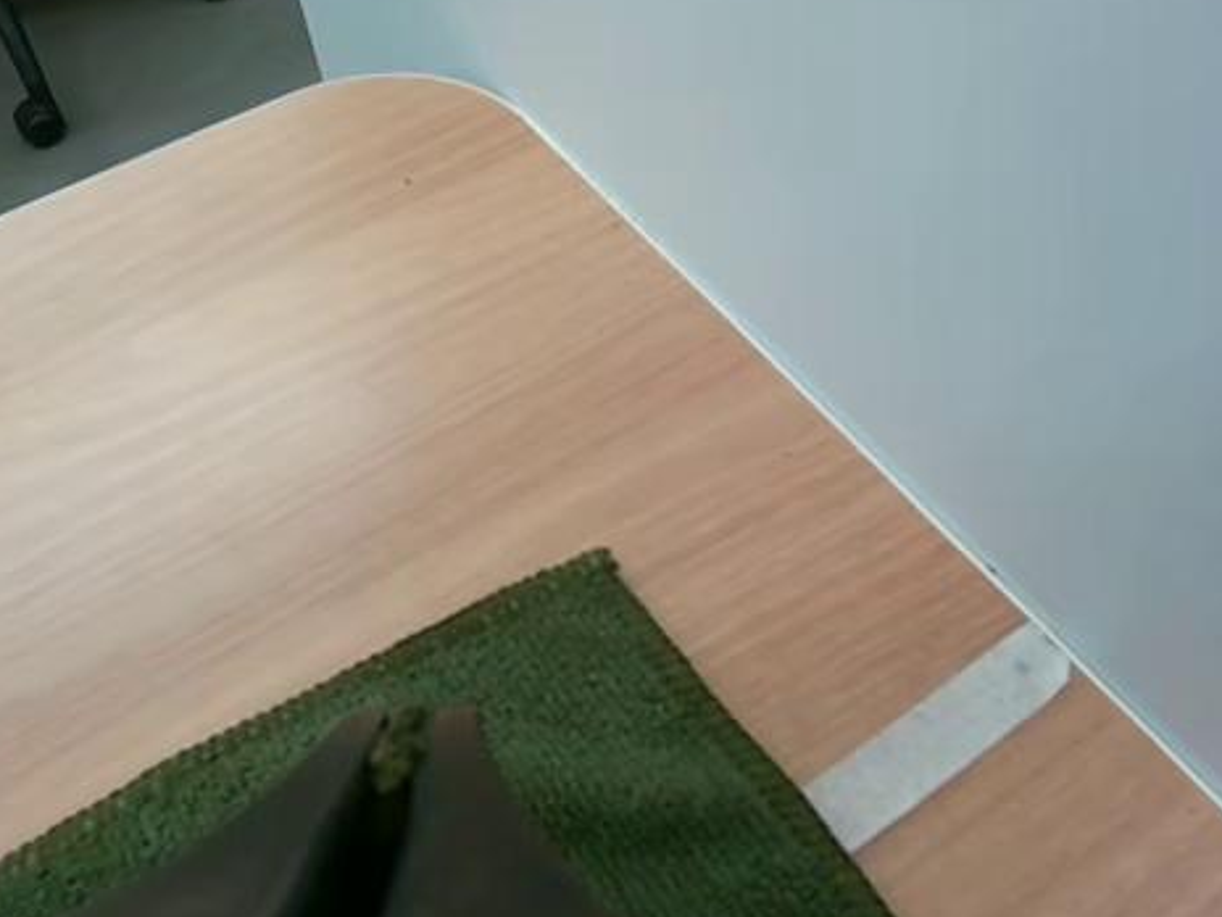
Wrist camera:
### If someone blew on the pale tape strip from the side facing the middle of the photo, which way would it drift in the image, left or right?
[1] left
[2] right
[2]

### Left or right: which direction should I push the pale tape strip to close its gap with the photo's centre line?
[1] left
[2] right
[1]

